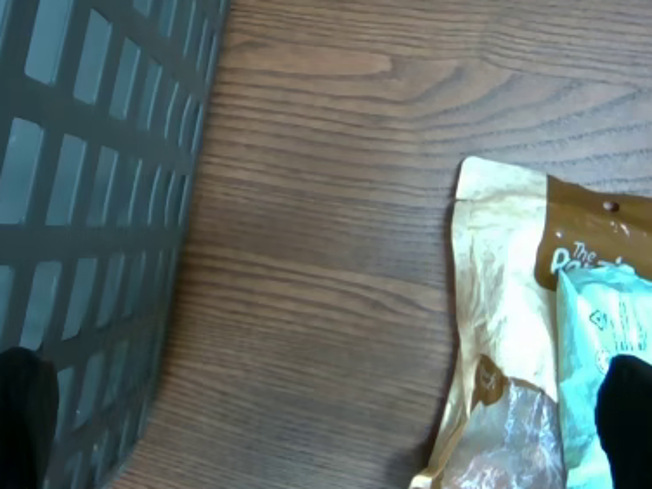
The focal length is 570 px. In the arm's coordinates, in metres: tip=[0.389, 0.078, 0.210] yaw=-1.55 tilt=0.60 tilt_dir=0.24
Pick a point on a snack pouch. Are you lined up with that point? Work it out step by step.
Snack pouch: at (628, 314)
Going straight down, the gripper lands at: (368, 295)
Gap right in the image ~ 0.116 m
Gap up in the image ~ -0.002 m
Image right, in the arm's axes = (cos(yaw), sin(yaw)) = (cos(-1.55), sin(-1.55)) = (0.021, -1.000)
Image up, in the arm's axes = (-sin(yaw), cos(yaw)) = (1.000, 0.021)
Move = gap right * image right + gap up * image up = 0.116 * (0.021, -1.000) + (-0.002) * (1.000, 0.021) = (0.000, -0.116) m
Target = tip + move = (0.389, 0.078) + (0.000, -0.116) = (0.389, -0.038) m
Length of the move = sqrt(0.000**2 + (-0.116)**2) = 0.116 m
Lined up (within 0.02 m)? 0.116 >= 0.02, so no
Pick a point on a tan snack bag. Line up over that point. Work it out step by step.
Tan snack bag: at (540, 226)
Going straight down, the gripper lands at: (368, 295)
Gap right in the image ~ 0.084 m
Gap up in the image ~ 0.037 m
Image right, in the arm's axes = (cos(yaw), sin(yaw)) = (cos(-1.55), sin(-1.55)) = (0.021, -1.000)
Image up, in the arm's axes = (-sin(yaw), cos(yaw)) = (1.000, 0.021)
Move = gap right * image right + gap up * image up = 0.084 * (0.021, -1.000) + 0.037 * (1.000, 0.021) = (0.039, -0.083) m
Target = tip + move = (0.389, 0.078) + (0.039, -0.083) = (0.428, -0.005) m
Length of the move = sqrt(0.039**2 + (-0.083)**2) = 0.092 m
Lined up already (within 0.02 m)? 0.092 >= 0.02, so no
